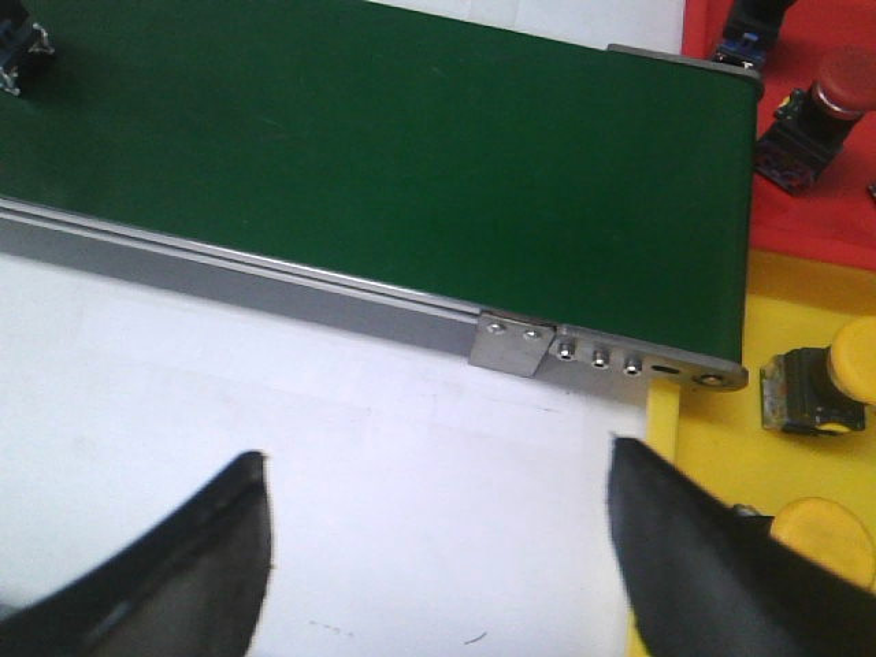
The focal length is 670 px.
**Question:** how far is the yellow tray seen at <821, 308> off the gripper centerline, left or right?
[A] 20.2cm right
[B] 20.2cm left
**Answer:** [A] 20.2cm right

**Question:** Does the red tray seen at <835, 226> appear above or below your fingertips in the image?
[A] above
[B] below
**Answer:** [A] above

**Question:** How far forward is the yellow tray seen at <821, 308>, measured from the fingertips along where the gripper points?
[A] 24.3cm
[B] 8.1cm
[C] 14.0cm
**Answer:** [A] 24.3cm

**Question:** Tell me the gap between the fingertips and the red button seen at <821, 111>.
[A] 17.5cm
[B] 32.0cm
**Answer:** [B] 32.0cm

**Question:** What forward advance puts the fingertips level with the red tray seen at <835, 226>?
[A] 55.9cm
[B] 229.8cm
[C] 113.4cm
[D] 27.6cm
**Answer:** [D] 27.6cm

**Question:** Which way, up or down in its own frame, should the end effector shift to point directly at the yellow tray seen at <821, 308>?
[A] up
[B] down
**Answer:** [B] down

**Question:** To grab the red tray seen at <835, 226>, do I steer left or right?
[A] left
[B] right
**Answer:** [B] right

